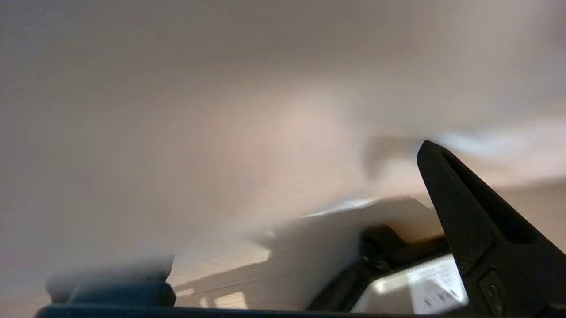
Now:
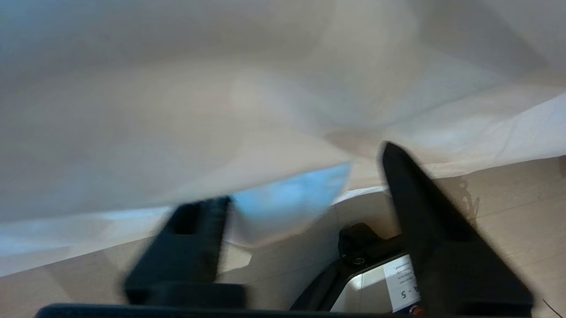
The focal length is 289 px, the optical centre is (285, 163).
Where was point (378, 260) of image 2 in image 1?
[402, 264]
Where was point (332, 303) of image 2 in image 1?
[351, 305]
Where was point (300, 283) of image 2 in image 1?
[317, 282]
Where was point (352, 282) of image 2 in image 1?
[373, 285]
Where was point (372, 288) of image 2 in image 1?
[394, 293]
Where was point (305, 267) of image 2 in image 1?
[324, 266]
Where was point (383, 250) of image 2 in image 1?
[409, 254]
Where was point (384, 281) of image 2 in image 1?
[406, 286]
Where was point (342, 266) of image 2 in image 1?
[363, 268]
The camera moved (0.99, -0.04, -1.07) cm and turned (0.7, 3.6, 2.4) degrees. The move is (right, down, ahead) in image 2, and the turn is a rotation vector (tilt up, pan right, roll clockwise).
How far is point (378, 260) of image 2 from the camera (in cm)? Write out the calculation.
Same point in image 1: (402, 264)
Lens distortion: small
With the camera's turn undone = (402, 264) rotated by (-0.7, -3.6, -2.4) degrees = (386, 261)
Shift in x = 386 - 378 = 8 px, too small to triangulate
Estimated depth ≈ 50.5 cm
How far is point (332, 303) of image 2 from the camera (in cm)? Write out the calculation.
Same point in image 1: (351, 305)
Lens distortion: small
With the camera's turn undone = (351, 305) rotated by (-0.7, -3.6, -2.4) degrees = (338, 305)
Shift in x = 338 - 332 = 6 px, too small to triangulate
Estimated depth ≈ 48.9 cm
